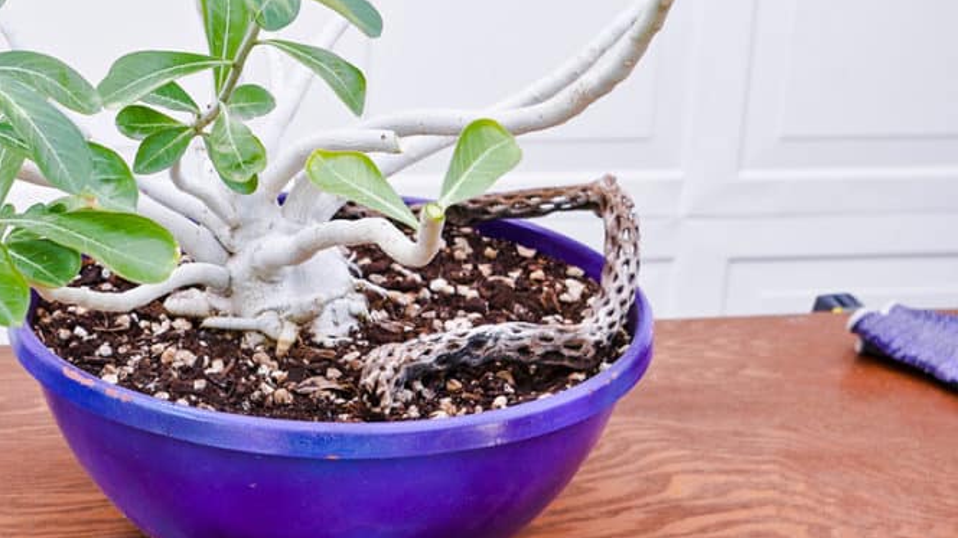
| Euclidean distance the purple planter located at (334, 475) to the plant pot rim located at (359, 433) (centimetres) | 3.2 |
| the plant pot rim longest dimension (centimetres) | 34.0 |
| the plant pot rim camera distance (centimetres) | 114.3 |
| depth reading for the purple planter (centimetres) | 115.9 |
